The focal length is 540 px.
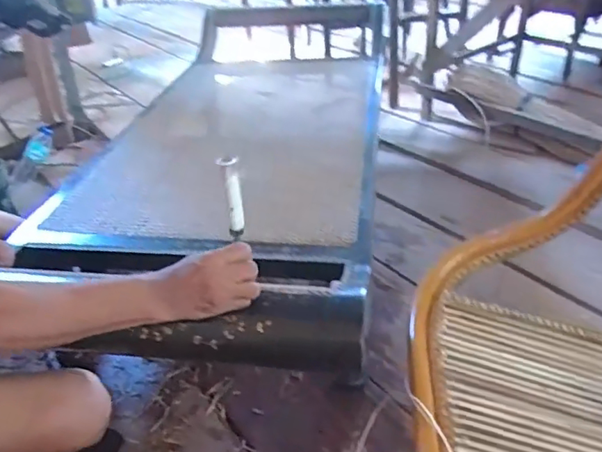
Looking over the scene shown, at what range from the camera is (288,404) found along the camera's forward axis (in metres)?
1.185

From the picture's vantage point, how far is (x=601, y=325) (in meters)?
1.391

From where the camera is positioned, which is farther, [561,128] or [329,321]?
[561,128]

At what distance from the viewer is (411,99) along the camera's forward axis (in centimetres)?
266.3

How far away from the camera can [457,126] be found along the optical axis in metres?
2.309

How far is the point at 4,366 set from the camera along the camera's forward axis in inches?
52.24

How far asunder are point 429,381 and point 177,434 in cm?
64.0

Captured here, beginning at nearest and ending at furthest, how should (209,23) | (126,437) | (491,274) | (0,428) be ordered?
(0,428) < (126,437) < (491,274) < (209,23)

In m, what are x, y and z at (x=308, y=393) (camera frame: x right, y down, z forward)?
(0.016, 0.371, 1.185)

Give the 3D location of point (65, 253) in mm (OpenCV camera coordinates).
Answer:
(-486, 57, 1108)

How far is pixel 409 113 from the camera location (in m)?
2.665

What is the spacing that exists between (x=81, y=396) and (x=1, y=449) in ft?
0.360

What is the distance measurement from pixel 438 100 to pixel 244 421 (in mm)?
1715

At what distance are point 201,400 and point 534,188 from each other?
1255 millimetres

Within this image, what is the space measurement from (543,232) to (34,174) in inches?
81.01

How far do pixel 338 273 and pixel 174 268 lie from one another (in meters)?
0.389

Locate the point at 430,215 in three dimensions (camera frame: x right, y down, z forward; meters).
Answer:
(0.465, -0.036, 1.925)

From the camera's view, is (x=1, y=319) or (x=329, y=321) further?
(x=329, y=321)

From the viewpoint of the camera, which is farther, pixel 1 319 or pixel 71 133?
pixel 71 133

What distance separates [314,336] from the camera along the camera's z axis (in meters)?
0.730

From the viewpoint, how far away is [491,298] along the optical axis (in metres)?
1.449

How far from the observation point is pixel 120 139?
1.552 meters

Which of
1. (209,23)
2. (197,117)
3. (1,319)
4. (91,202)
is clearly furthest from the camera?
(209,23)
